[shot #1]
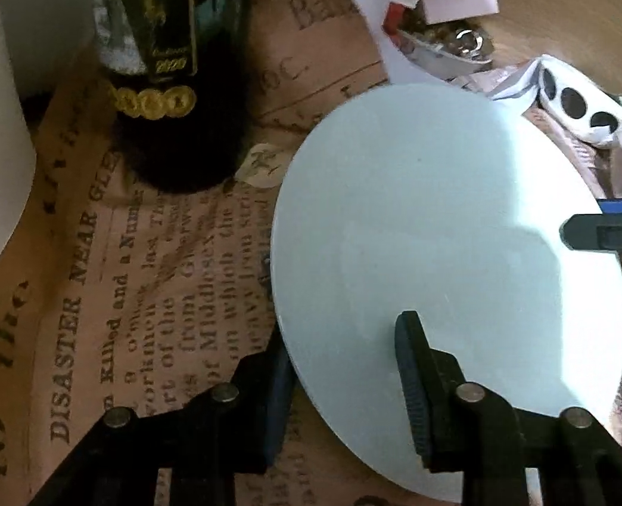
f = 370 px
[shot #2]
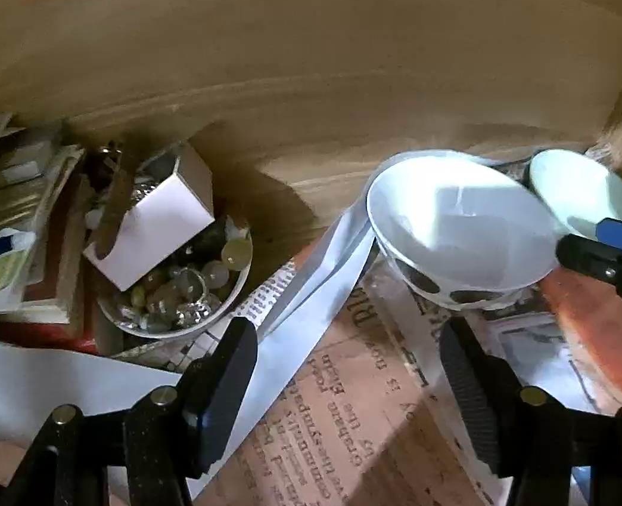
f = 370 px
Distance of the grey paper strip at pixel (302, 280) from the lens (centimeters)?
20.7 centimetres
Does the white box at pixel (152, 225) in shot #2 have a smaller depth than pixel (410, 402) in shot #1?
no
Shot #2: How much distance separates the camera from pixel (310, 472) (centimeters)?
14.8 centimetres
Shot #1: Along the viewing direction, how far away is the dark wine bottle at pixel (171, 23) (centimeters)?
10.4 centimetres
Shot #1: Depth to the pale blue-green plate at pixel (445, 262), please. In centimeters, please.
14.1 centimetres
